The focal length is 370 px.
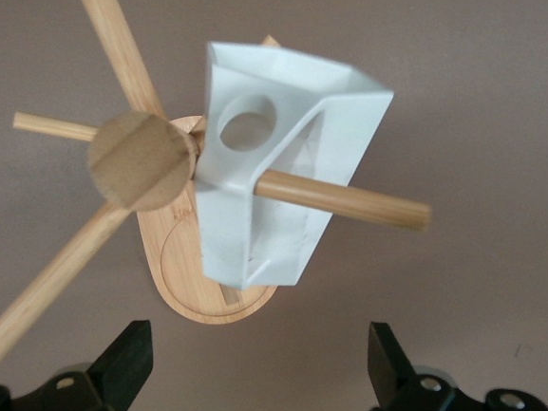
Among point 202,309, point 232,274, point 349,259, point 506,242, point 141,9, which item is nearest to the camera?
point 232,274

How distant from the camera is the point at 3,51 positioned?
0.333 meters

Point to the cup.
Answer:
(278, 206)

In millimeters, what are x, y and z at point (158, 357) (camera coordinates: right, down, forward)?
(-126, 166, 403)

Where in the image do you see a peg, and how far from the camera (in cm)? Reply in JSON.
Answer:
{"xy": [356, 202], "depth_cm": 11.1}

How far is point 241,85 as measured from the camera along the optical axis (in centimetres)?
12.4

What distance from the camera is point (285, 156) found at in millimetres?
131

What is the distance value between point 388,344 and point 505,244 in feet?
1.364

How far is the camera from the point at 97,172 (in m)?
0.085

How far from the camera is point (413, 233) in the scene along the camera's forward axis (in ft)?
1.418

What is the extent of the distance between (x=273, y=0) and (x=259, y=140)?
0.305m

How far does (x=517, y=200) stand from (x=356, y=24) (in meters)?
0.294

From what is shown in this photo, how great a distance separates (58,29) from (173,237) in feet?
0.717

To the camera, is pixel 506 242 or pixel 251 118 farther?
pixel 506 242

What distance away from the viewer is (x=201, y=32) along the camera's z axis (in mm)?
358

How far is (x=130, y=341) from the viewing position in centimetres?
13.2

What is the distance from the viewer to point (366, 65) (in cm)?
39.2

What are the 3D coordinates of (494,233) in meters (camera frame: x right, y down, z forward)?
(0.276, 0.035, 0.452)

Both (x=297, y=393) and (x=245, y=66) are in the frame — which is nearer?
(x=245, y=66)
